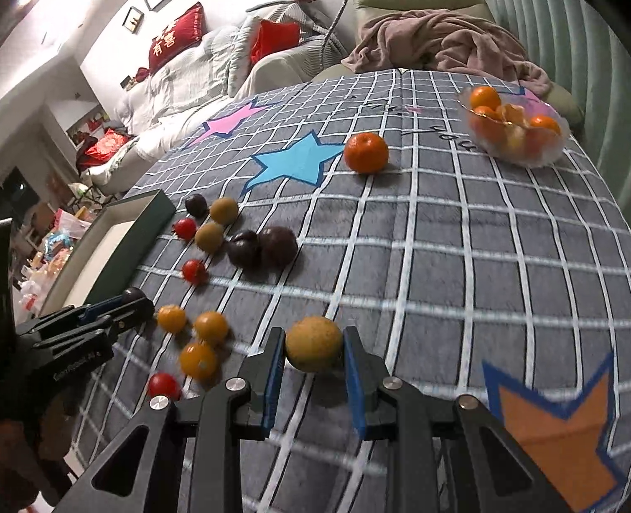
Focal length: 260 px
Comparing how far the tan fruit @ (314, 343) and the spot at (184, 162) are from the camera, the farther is the spot at (184, 162).
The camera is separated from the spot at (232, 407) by 6.2 cm.
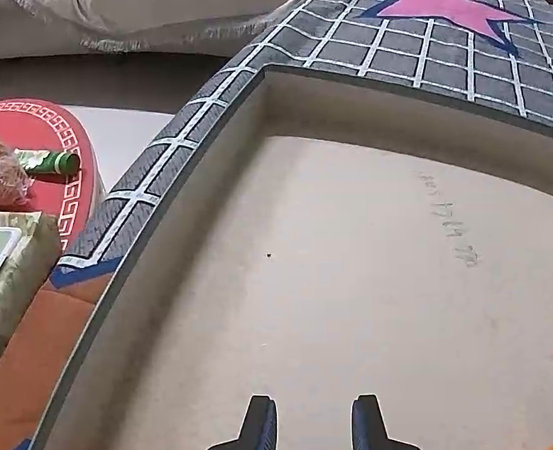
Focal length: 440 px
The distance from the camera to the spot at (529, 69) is 32.2 cm.
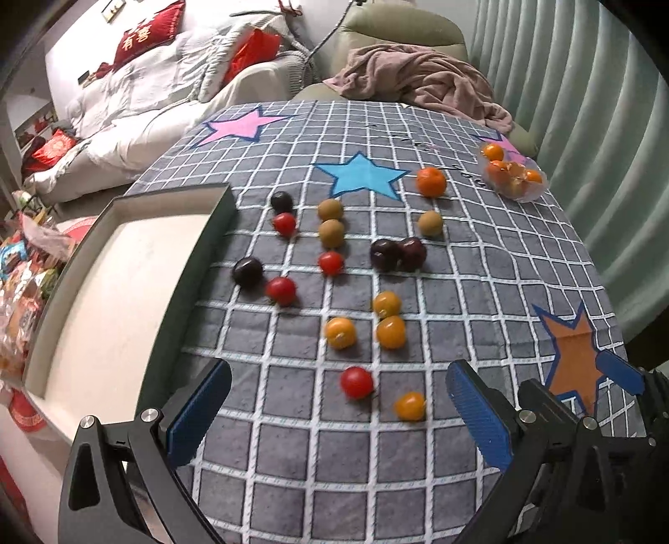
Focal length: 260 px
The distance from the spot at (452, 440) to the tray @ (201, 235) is 25.8 cm.
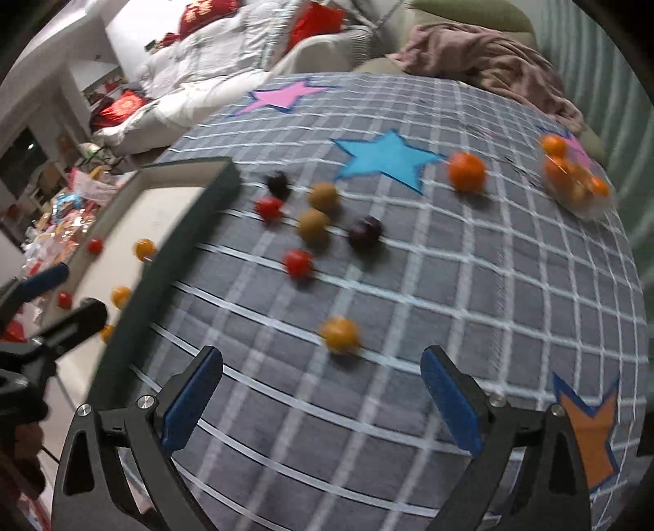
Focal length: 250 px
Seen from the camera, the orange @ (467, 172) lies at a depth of 17.8 cm.
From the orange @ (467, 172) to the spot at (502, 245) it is 7.0 cm.
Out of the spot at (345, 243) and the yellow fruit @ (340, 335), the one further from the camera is the spot at (345, 243).
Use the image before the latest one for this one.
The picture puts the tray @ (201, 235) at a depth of 20.1 cm.
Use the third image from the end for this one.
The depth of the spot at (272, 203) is 20.8 cm.
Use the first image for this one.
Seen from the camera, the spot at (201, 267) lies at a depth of 18.6 cm.
